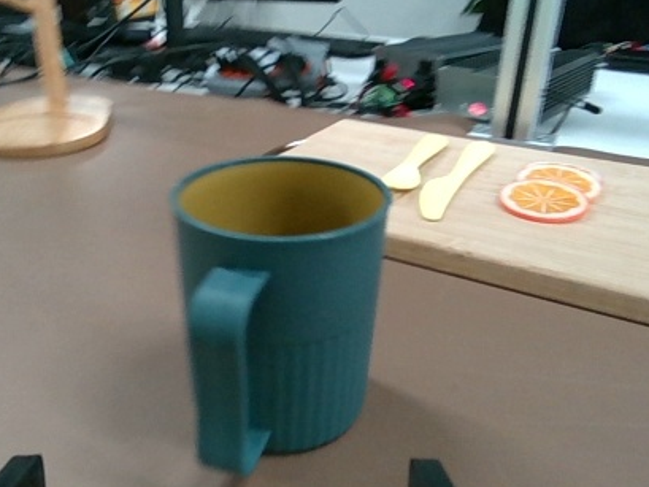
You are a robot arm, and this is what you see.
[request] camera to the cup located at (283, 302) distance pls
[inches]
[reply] approx. 8.0 inches
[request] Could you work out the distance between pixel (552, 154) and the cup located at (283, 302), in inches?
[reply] approx. 16.6 inches
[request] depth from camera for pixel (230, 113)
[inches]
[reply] approx. 28.5 inches
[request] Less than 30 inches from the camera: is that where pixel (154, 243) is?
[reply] yes
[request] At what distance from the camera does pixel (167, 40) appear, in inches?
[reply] approx. 41.2 inches
